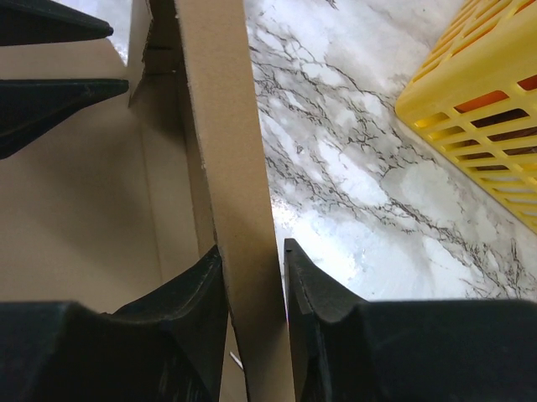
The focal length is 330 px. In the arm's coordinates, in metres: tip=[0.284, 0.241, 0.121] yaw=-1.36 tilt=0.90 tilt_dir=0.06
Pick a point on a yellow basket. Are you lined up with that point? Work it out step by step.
Yellow basket: at (468, 100)
Spot straight below the gripper: (257, 246)
Gap right in the image: about 0.124 m
Gap up in the image: about 0.077 m
Image right, in the arm's axes = (cos(yaw), sin(yaw)) = (cos(-1.36), sin(-1.36)) = (0.209, -0.978)
Image up, in the arm's axes = (-sin(yaw), cos(yaw)) = (0.978, 0.209)
Move = gap right * image right + gap up * image up = 0.124 * (0.209, -0.978) + 0.077 * (0.978, 0.209) = (0.101, -0.105) m
New position = tip + move = (0.284, 0.241) + (0.101, -0.105) = (0.385, 0.136) m
Length of the move = sqrt(0.101^2 + (-0.105)^2) = 0.146 m
Lined up (within 0.02 m)? 0.146 >= 0.02, so no
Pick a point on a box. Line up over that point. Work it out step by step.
Box: at (118, 198)
Spot straight below the gripper: (257, 246)
Gap right in the image: about -0.085 m
Gap up in the image: about 0.024 m
Image right, in the arm's axes = (cos(yaw), sin(yaw)) = (cos(-1.36), sin(-1.36)) = (0.209, -0.978)
Image up, in the arm's axes = (-sin(yaw), cos(yaw)) = (0.978, 0.209)
Move = gap right * image right + gap up * image up = -0.085 * (0.209, -0.978) + 0.024 * (0.978, 0.209) = (0.006, 0.088) m
New position = tip + move = (0.284, 0.241) + (0.006, 0.088) = (0.290, 0.329) m
Length of the move = sqrt(0.006^2 + 0.088^2) = 0.088 m
Already lined up (within 0.02 m)? 0.088 >= 0.02, so no
